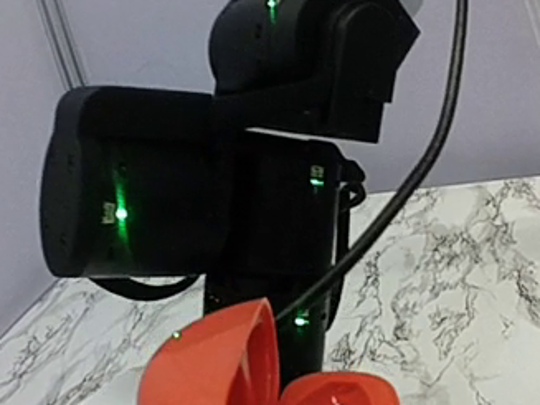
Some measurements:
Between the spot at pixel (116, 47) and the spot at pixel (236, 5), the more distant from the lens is the spot at pixel (116, 47).
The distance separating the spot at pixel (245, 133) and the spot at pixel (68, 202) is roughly 7.2 centimeters.
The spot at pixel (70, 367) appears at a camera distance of 59.0 centimeters.
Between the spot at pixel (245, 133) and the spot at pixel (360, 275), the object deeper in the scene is the spot at pixel (360, 275).
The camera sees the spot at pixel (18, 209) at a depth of 80.5 centimeters.
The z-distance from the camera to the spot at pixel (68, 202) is 17.9 centimeters.
